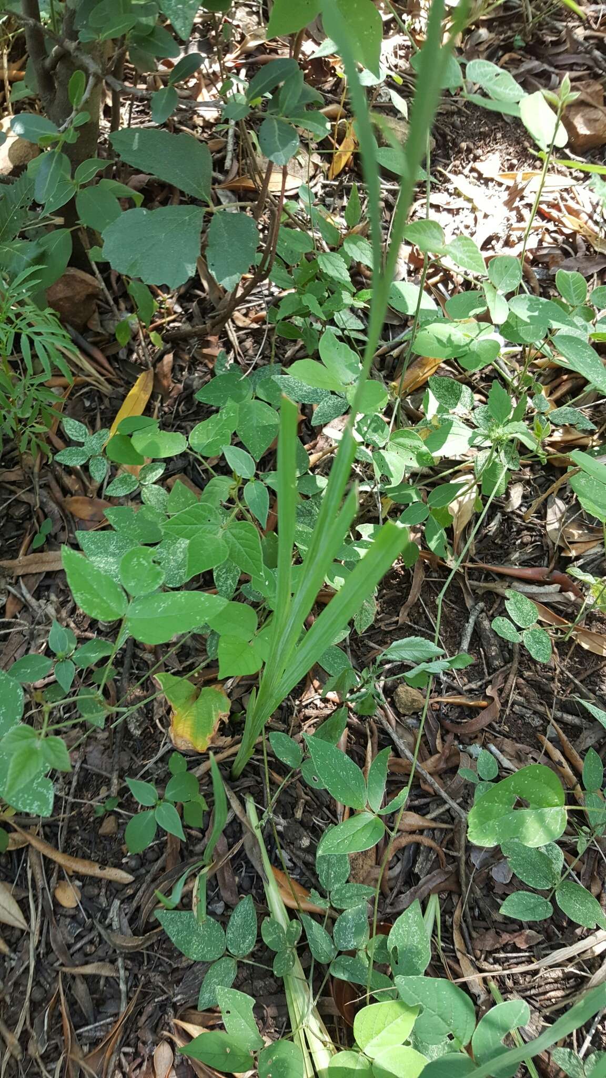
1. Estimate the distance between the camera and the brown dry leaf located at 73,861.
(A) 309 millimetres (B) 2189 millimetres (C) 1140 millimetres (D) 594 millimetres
D
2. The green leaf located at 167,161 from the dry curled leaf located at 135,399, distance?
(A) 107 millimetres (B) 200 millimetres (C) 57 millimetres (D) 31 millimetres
B
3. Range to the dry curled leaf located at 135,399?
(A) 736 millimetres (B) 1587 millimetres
A
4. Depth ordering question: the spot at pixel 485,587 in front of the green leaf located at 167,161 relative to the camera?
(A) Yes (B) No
B
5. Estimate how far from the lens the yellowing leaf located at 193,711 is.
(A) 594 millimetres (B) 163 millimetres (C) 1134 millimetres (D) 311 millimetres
A
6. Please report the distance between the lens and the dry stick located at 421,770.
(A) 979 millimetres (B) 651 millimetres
B
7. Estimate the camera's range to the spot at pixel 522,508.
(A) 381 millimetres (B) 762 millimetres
B
